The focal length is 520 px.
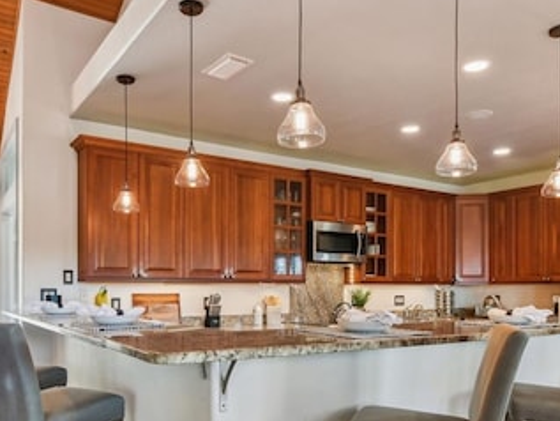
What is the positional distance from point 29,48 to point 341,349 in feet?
11.4

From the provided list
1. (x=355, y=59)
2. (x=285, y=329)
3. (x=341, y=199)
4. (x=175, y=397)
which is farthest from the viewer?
(x=341, y=199)

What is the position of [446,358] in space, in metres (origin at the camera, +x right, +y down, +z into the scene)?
(0.79, 0.71, 2.45)

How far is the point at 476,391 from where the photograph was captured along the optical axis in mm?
1815

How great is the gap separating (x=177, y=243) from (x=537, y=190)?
13.4 feet

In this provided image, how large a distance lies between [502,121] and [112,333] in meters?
3.55

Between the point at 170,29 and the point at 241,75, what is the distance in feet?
2.26

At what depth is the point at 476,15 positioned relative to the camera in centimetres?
267

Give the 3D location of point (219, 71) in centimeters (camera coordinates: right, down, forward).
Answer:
(-37, -84, 333)

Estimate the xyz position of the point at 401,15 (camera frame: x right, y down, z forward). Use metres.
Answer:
(0.59, -0.93, 2.66)

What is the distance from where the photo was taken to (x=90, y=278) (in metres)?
3.98

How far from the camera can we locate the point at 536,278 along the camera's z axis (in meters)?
5.86

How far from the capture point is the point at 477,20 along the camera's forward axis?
2.73 m

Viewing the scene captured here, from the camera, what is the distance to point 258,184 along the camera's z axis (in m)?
4.94

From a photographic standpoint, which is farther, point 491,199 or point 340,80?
point 491,199

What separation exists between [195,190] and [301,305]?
177 centimetres

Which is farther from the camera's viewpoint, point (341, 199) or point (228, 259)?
point (341, 199)

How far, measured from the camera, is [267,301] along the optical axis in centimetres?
522

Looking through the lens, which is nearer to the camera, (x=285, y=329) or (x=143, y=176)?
(x=285, y=329)

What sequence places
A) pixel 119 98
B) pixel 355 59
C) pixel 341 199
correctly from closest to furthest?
pixel 355 59 → pixel 119 98 → pixel 341 199

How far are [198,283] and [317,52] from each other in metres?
2.44

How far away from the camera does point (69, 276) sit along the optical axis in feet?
13.0

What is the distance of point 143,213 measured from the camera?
4256mm
